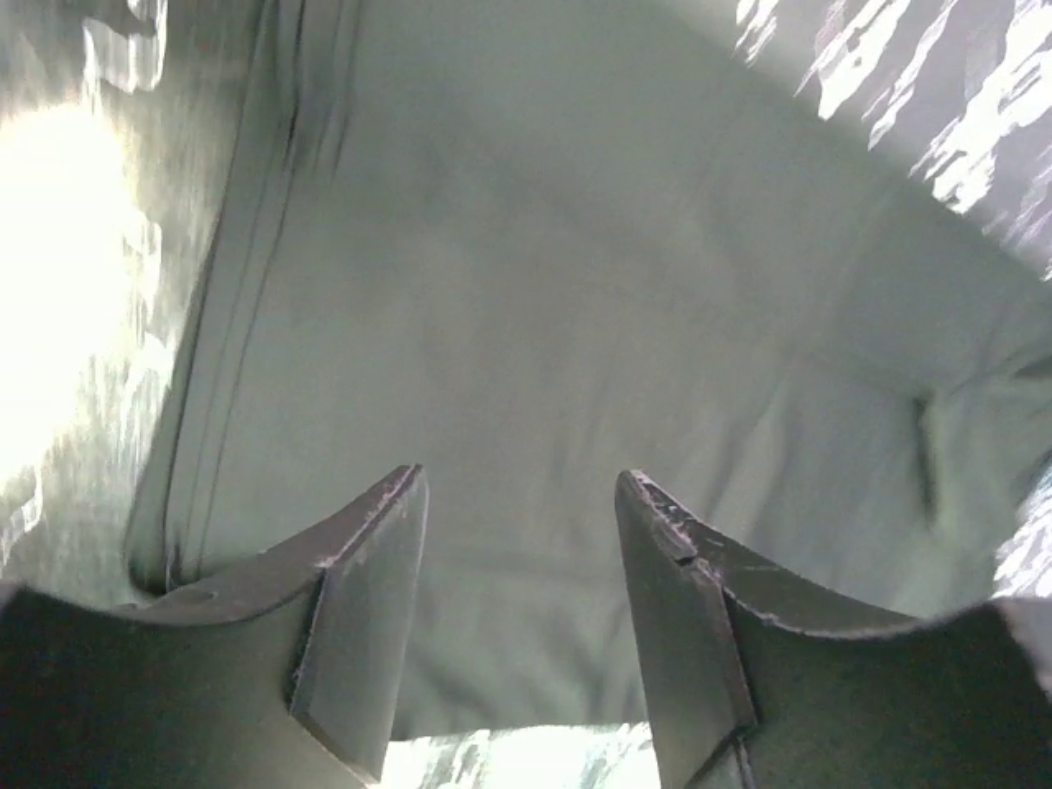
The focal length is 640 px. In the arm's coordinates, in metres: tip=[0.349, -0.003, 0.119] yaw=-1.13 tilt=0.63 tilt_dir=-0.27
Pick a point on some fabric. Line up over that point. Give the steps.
Fabric: at (535, 253)
Where the gripper would land: (396, 345)
Offset right in the image ≈ 0.057 m
Offset up in the image ≈ 0.030 m
Image right, in the arm's axes = (cos(yaw), sin(yaw)) = (cos(-1.13), sin(-1.13)) = (0.427, -0.904)
Image up, in the arm's axes = (-sin(yaw), cos(yaw)) = (0.904, 0.427)
Move = offset right × image right + offset up × image up = 0.057 × (0.427, -0.904) + 0.030 × (0.904, 0.427) = (0.051, -0.039) m
Target = tip + move = (0.349, -0.003) + (0.051, -0.039) = (0.400, -0.042) m
Length of the move = √(0.051² + (-0.039)²) = 0.064 m
Lined up already (within 0.02 m)? 0.064 ≥ 0.02, so no
